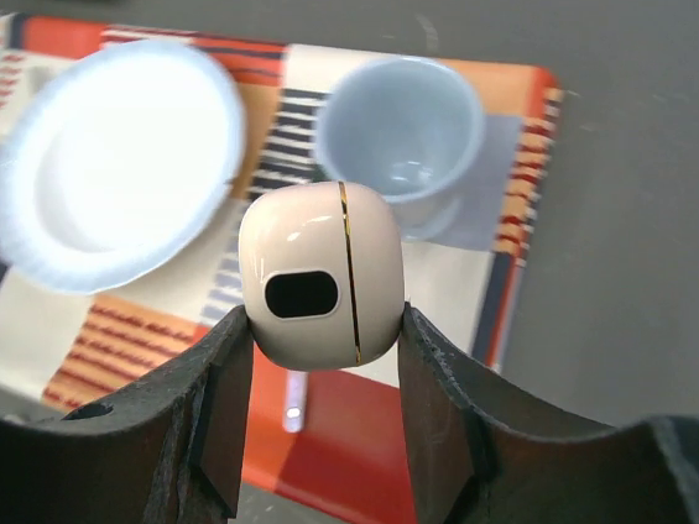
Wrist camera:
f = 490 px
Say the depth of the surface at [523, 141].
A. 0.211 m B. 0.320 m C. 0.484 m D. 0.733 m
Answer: B
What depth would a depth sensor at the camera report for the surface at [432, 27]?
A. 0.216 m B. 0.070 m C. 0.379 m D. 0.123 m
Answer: C
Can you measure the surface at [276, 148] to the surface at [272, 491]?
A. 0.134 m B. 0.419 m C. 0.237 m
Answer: C
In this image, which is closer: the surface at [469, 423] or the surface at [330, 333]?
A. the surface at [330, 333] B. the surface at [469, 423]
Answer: B
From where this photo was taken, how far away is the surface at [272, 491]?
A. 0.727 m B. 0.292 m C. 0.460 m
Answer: B
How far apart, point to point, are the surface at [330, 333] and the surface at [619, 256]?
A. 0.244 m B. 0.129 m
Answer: A
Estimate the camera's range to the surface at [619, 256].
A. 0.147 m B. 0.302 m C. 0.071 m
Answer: B
